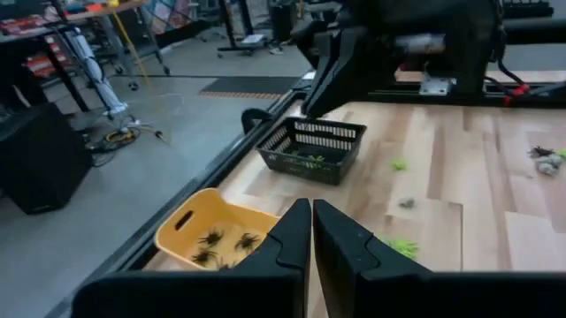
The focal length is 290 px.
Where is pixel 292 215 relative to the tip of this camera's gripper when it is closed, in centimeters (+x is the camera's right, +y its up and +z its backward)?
(-0.8, 0.2, 2.0)

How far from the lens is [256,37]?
442.6 cm

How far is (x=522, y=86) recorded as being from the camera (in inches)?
20.40

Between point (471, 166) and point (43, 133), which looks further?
point (43, 133)

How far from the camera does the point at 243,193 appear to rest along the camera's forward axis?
45.9cm

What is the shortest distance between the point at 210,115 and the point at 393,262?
2876 mm

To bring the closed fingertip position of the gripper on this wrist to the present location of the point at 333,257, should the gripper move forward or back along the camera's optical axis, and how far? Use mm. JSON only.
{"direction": "back", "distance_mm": 34}

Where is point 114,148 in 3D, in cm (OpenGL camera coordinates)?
(-154.0, 11.5, -256.3)

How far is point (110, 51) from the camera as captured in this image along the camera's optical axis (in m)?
4.25

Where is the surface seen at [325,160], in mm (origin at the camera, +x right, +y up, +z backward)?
(67, 2, -487)

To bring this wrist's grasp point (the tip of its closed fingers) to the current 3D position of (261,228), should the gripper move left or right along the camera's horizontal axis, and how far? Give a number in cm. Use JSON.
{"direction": "left", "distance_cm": 4.2}

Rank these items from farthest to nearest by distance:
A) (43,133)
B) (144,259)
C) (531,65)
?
(43,133)
(531,65)
(144,259)

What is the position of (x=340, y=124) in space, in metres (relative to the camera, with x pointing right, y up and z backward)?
(0.091, 0.063, -0.480)

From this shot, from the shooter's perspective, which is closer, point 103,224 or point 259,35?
point 103,224

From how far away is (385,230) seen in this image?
35.6cm

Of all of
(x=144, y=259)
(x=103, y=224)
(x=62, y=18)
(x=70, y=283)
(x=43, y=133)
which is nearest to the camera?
(x=144, y=259)

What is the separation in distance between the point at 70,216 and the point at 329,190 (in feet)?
6.91

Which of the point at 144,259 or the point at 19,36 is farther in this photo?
the point at 19,36

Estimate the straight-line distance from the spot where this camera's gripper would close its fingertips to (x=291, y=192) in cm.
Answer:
33.5

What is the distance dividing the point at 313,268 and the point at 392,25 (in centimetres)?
25.8

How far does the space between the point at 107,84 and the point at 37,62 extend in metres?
1.04

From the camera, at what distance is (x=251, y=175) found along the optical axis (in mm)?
495

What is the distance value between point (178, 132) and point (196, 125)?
0.17 meters

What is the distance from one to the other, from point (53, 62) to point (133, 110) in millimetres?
835

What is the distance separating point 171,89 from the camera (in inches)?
142.24

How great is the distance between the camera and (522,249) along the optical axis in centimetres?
30.4

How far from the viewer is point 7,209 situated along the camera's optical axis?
2071mm
